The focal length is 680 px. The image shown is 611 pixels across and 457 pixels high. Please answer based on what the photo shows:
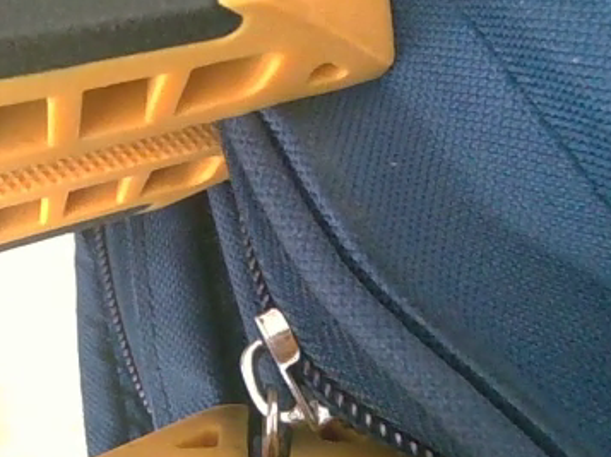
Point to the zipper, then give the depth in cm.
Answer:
(403, 437), 7.5 cm

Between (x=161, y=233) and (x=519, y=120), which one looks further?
(x=161, y=233)

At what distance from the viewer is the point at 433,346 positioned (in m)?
0.08

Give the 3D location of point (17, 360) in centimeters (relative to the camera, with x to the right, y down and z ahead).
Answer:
(-11.3, 5.2, 26.1)

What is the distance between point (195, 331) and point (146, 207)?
24 mm

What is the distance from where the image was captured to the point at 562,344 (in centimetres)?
8.0

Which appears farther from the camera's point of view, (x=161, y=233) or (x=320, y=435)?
(x=161, y=233)

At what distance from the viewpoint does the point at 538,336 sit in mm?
80

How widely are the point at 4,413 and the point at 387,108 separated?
235mm

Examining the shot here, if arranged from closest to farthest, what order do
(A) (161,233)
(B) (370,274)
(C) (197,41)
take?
(C) (197,41) < (B) (370,274) < (A) (161,233)

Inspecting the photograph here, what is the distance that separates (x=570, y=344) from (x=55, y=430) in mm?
211

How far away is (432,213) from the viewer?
8.5cm

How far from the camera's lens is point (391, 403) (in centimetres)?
7.6

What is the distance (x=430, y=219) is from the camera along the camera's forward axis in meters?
0.09

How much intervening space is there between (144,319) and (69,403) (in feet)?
0.48

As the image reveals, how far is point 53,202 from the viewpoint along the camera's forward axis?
0.268ft

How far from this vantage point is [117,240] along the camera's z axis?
115 millimetres

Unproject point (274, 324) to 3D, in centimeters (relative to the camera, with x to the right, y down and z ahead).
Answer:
(-0.4, 1.2, 8.2)
